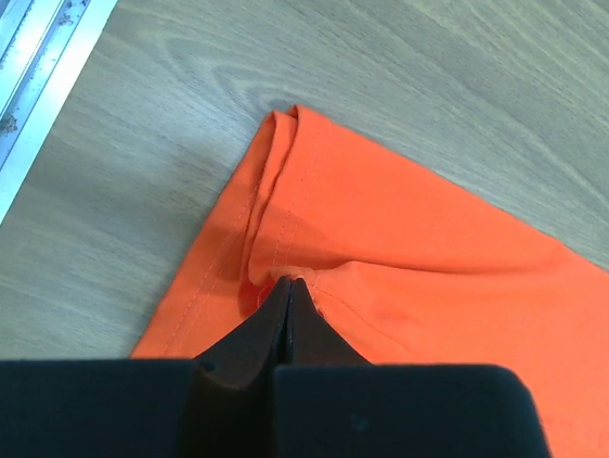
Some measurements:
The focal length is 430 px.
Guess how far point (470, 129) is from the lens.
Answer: 23 cm
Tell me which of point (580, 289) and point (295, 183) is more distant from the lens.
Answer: point (580, 289)
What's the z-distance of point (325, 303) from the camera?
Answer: 21 cm
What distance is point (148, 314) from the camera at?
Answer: 20 cm
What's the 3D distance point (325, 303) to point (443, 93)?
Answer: 13 cm
